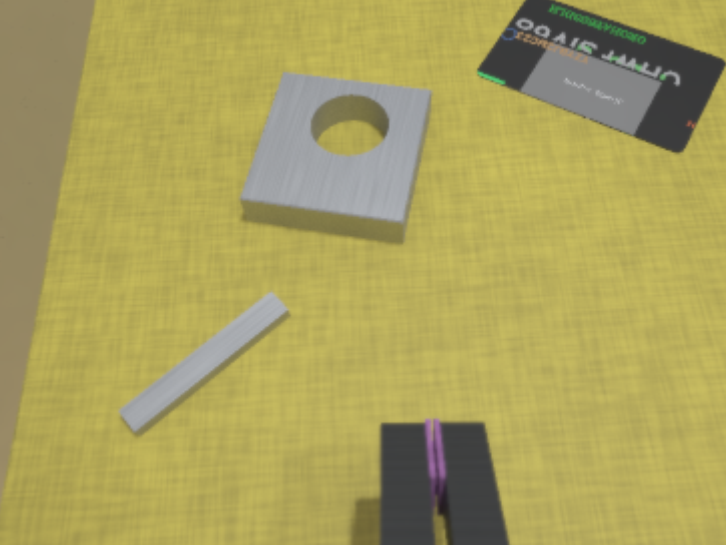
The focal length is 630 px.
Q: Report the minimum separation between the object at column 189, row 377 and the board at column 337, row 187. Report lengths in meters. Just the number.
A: 0.029
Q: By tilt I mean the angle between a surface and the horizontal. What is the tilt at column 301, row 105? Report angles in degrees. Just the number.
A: 0
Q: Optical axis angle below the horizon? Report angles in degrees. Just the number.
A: 60
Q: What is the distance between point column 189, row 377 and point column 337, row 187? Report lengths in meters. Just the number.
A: 0.081
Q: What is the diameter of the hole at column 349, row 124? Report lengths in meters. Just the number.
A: 0.029
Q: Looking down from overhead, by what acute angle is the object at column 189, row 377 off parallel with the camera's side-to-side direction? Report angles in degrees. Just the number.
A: 42
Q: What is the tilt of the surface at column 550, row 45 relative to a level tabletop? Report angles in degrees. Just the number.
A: 0
